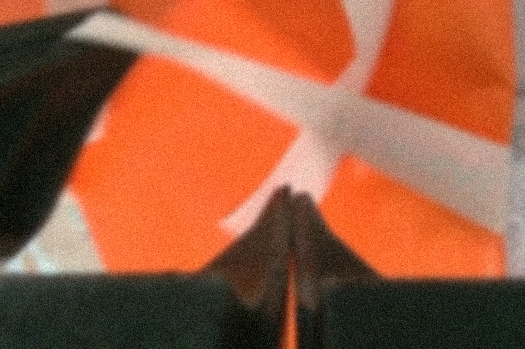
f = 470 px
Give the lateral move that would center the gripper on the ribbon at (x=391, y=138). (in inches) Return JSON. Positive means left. {"left_in": -1.2}
